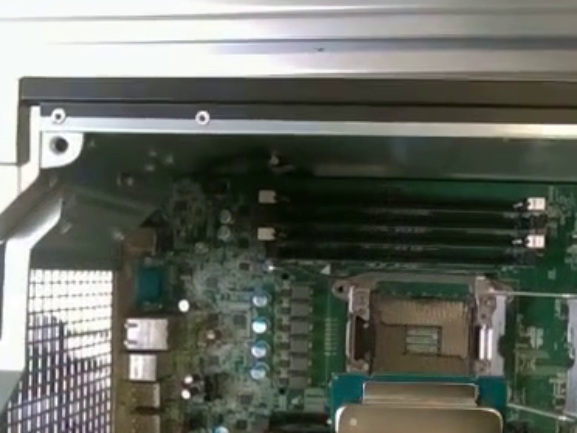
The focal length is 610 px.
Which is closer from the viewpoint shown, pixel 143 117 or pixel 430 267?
pixel 143 117

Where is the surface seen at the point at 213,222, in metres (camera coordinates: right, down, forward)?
(-0.043, 0.004, 0.368)

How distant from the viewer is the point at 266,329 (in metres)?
0.346

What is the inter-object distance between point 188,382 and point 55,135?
0.573 ft

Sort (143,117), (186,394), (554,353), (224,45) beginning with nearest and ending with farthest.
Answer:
(143,117)
(554,353)
(186,394)
(224,45)

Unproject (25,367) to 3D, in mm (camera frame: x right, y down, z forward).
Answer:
(-97, 56, 234)

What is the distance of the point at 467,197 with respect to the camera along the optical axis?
0.340 m

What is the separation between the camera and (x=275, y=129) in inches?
8.23

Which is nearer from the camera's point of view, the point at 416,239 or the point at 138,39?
the point at 416,239

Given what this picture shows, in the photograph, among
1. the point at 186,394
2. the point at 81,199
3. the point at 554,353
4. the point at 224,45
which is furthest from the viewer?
the point at 224,45

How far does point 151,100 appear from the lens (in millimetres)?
217

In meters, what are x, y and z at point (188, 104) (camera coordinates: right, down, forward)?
(-0.033, -0.037, 0.215)

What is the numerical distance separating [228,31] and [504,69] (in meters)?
0.171

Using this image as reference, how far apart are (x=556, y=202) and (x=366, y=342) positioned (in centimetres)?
13.4

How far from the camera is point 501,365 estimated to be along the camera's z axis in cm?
31.6

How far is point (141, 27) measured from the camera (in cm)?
40.9

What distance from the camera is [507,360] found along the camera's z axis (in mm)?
322

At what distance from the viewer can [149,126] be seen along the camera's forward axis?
217mm

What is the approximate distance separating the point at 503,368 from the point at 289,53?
22.7 cm

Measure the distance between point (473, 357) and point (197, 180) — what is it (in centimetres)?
19.0

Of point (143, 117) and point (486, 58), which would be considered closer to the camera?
point (143, 117)

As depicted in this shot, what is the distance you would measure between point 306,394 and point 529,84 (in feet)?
0.726

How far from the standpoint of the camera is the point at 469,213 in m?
0.338
